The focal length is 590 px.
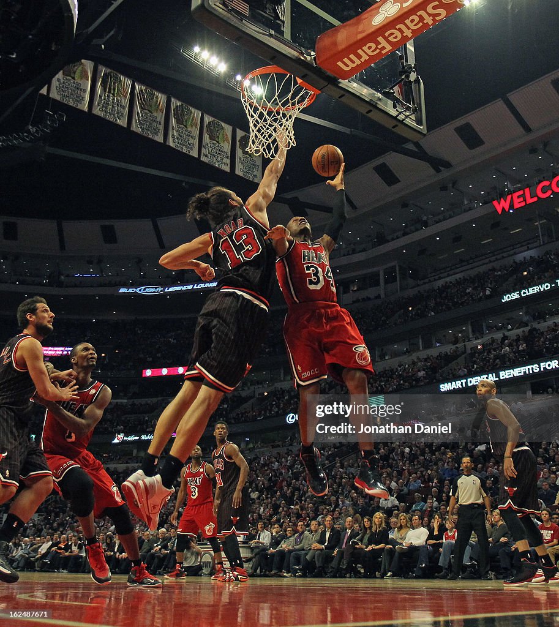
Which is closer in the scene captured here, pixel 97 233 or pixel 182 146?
pixel 182 146

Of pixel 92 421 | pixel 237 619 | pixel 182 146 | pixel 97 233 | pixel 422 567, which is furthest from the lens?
pixel 97 233

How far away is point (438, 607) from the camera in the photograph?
3.44 metres

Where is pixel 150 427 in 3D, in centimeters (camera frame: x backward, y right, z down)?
(-3562, -773, 683)

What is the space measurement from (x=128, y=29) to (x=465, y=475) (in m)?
19.3

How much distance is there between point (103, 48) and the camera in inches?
761

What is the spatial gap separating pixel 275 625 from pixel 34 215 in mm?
37262

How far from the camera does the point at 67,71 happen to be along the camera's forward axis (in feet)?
61.4

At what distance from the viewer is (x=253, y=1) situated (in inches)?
291

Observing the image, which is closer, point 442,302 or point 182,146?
point 182,146

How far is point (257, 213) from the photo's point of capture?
193 inches

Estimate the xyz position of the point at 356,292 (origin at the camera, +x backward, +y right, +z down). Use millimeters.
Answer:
(-37031, 4824, -1283)

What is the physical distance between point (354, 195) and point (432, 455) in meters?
16.4

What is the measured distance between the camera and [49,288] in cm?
3659

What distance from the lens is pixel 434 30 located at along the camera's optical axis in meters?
21.4

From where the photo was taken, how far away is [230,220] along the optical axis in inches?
186

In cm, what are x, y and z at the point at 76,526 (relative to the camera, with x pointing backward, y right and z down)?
(-2258, -775, 811)

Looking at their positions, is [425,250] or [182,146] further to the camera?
[425,250]

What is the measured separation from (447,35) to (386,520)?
17.4 m

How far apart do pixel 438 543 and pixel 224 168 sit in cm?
1469

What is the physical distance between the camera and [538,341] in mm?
25609

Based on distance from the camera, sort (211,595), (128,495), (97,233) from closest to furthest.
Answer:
(128,495) < (211,595) < (97,233)

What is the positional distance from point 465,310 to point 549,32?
12908 millimetres
